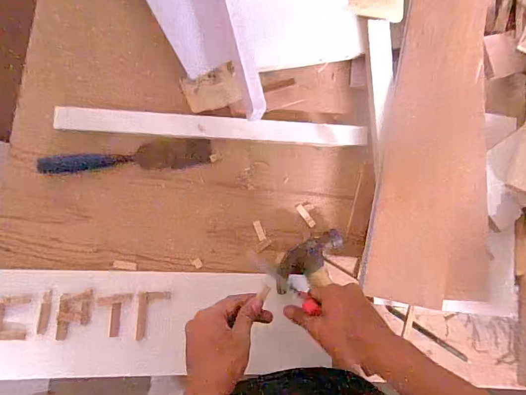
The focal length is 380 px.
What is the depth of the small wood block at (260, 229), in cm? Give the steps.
Edge pixels: (255, 220), (263, 240)
Physical size ≈ 3.5 cm
Size in pixels = √((263 - 255)² + (240 - 220)²) = 22 px
Depth = focal length × physical size / size in pixels = 380 × 3.5 / 22 = 60.5 cm
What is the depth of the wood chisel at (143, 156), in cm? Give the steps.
Edge pixels: (38, 159), (212, 152)
Physical size ≈ 26.6 cm
Size in pixels = √((212 - 38)² + (159 - 152)²) = 174 px
Depth = focal length × physical size / size in pixels = 380 × 26.6 / 174 = 58.1 cm
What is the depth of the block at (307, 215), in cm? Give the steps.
Edge pixels: (298, 204), (313, 227)
Physical size ≈ 4.4 cm
Size in pixels = √((313 - 298)² + (227 - 204)²) = 27 px
Depth = focal length × physical size / size in pixels = 380 × 4.4 / 27 = 61.9 cm
